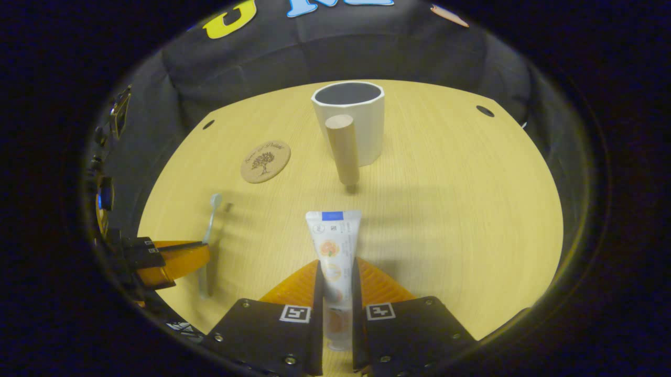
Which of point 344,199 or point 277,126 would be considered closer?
point 344,199

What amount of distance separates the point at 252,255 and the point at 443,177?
0.26m

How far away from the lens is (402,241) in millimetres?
154

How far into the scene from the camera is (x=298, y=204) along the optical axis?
197 mm

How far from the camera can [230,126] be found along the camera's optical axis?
342mm

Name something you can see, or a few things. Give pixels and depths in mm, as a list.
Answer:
- cup (350,120): 111 mm
- coaster (265,161): 241 mm

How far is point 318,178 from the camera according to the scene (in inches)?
8.32

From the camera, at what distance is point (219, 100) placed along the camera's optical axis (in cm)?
51.8

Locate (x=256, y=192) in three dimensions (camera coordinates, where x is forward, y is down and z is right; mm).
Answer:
(217, -1, -112)

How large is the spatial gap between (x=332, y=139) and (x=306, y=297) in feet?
0.40

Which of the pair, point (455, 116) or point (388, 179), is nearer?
point (388, 179)

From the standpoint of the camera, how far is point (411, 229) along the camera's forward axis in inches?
6.25

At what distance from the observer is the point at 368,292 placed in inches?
3.33

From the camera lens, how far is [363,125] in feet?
0.49

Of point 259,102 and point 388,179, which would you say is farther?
point 259,102

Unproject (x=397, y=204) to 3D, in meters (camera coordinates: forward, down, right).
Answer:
(0.176, 0.014, 0.066)

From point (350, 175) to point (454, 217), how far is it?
12.9cm

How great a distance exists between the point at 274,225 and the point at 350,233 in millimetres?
101
